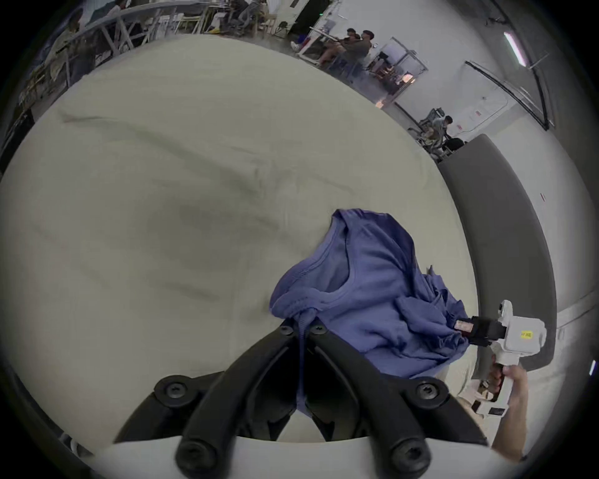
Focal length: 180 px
The distance between the camera and the spot at x=178, y=110 comes out to 21 centimetres.
The distance between the camera and the spot at x=235, y=112 comes out to 27 centimetres.
The distance between the camera and the spot at x=363, y=129 comes out to 49 centimetres.
The distance between the camera and the spot at x=242, y=142 comes out to 25 centimetres.
The distance between the camera and the spot at x=214, y=195 comes out to 20 centimetres.
The distance between the camera and the spot at x=411, y=306 comes out to 24 centimetres.
The spot at x=261, y=99 is at a depth of 32 centimetres.
The direct distance between the spot at x=411, y=306 and the spot at x=242, y=142 works out to 38 centimetres.
